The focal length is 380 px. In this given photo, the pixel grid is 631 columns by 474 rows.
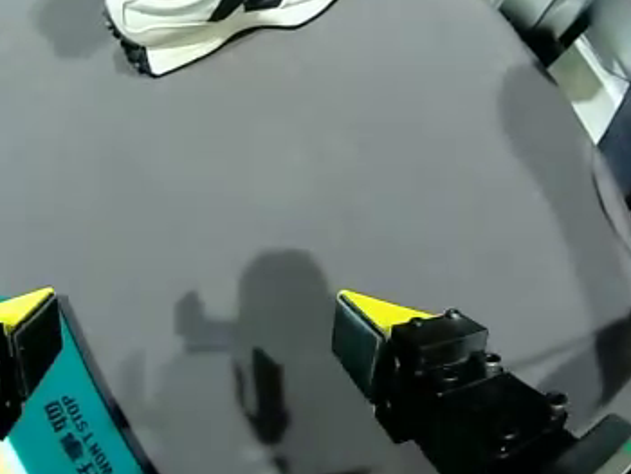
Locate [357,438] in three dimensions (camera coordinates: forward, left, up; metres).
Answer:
(0.299, -0.047, -0.175)

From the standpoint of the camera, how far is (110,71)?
0.315 metres

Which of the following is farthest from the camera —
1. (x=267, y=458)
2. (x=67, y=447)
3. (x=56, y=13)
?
(x=56, y=13)

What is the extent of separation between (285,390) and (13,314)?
254 millimetres

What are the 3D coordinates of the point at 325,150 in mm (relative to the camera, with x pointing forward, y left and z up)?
(337, -10, 76)

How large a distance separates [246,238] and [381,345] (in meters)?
0.236

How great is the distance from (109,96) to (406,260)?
1.047 feet

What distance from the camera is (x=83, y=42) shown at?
31.4 centimetres

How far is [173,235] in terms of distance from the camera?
30.1cm

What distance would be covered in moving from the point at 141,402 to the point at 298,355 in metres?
0.134

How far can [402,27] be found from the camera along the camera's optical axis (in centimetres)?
38.1

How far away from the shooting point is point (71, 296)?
275 mm

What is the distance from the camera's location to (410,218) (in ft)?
1.112

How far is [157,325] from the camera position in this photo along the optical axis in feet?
0.940

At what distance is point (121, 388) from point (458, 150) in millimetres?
376

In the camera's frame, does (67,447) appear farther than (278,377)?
No

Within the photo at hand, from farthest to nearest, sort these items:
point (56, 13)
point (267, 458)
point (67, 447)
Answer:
point (56, 13) → point (267, 458) → point (67, 447)

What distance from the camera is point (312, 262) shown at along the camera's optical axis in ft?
1.042

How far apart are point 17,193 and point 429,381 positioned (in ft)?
1.210

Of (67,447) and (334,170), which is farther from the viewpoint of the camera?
(334,170)

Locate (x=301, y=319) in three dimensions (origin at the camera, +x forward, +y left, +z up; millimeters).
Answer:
(308, 9, -68)

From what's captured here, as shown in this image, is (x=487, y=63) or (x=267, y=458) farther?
(x=487, y=63)

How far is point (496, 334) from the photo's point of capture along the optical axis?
0.336 metres
